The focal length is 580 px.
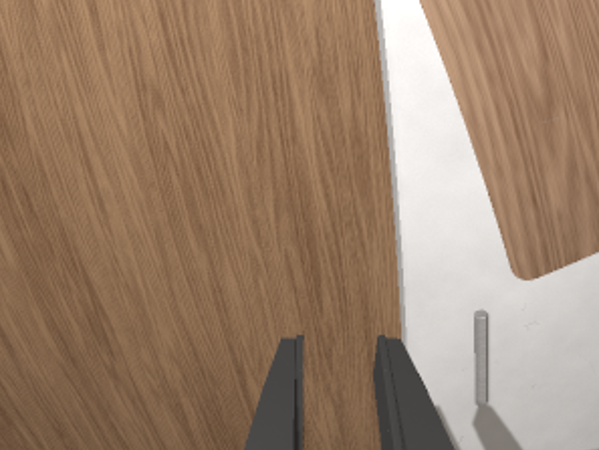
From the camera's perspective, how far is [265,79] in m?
0.867

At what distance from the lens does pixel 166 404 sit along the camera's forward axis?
124.7 centimetres

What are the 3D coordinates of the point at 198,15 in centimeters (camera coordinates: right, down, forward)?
(-15.2, -31.3, 81.4)

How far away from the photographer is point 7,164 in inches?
37.09

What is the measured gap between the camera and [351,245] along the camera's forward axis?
1021 millimetres

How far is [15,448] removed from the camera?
1.379 m

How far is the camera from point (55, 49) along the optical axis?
0.837 meters

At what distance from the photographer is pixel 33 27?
81.7cm

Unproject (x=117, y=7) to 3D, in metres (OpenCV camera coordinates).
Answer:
(-0.278, -0.329, 0.805)

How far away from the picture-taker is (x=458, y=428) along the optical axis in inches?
13.62

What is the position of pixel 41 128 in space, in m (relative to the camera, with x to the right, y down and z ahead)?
(-0.441, -0.161, 0.907)

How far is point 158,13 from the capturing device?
0.812 metres
